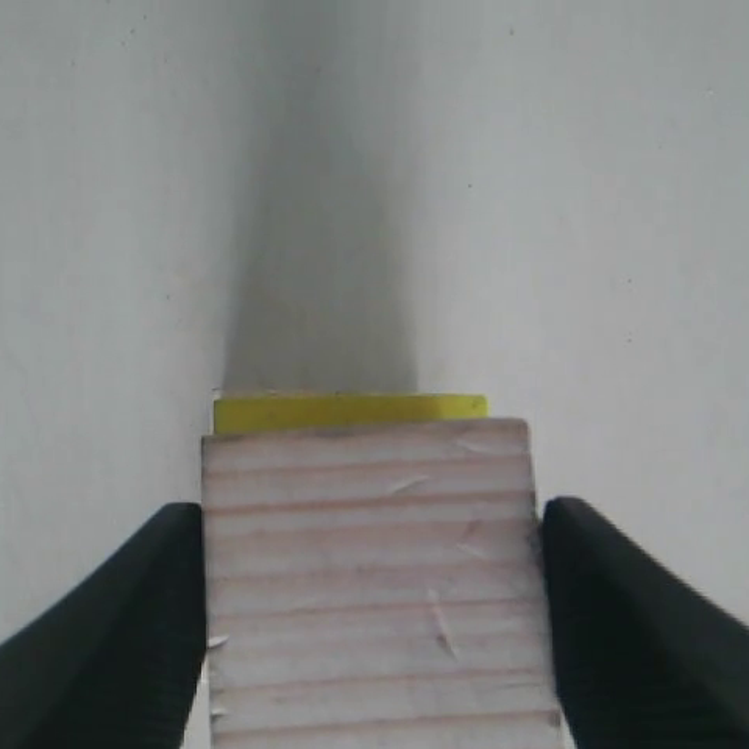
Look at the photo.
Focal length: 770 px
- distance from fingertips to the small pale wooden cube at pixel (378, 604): 13 mm
